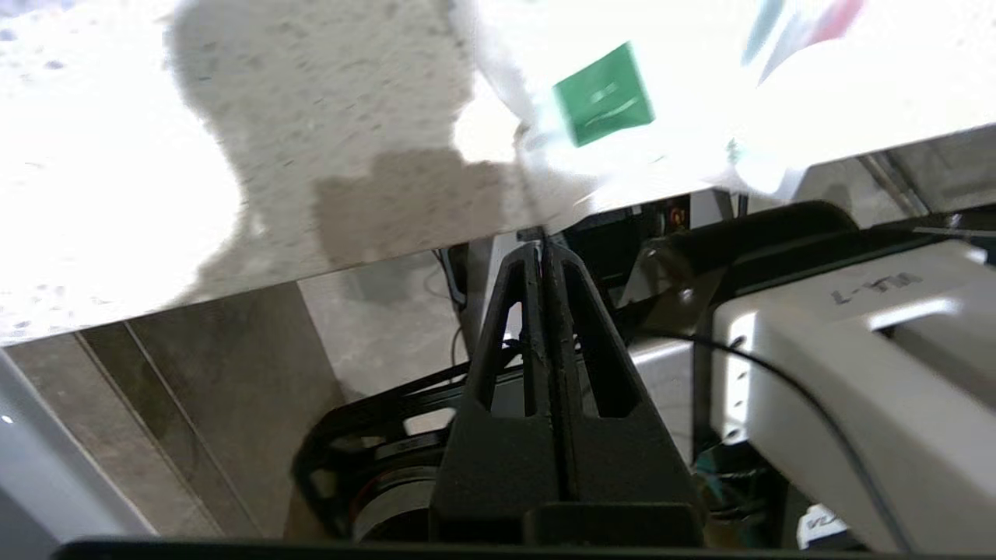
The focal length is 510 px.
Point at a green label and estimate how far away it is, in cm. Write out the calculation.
Position in the image: (603, 96)
Opposite edges: (561, 108), (640, 82)
Apparent span = sqrt((640 - 561)^2 + (108 - 82)^2) = 83 px
Actual span ≈ 2.9 cm
Depth = focal length * actual span / apparent span = 510 * 2.9 / 83 = 17.8 cm
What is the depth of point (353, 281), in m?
1.083
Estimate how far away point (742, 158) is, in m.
0.200
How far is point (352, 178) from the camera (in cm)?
18.3
